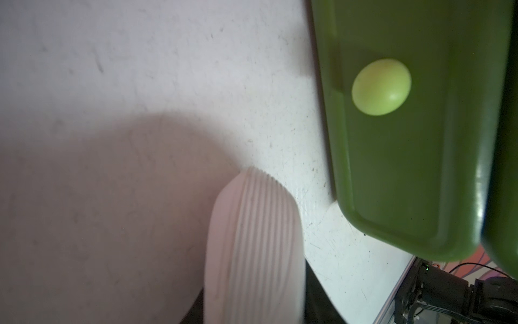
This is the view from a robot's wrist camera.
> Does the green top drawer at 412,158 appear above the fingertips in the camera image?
Yes.
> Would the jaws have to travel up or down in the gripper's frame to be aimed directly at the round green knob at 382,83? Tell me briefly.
Move the gripper up.
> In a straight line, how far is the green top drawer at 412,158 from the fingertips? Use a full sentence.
The gap between the jaw tips and the green top drawer at 412,158 is about 95 mm.
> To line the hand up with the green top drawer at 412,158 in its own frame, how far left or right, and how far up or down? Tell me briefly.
Move 80 mm right and 46 mm up.
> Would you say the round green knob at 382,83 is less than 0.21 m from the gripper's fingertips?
Yes.
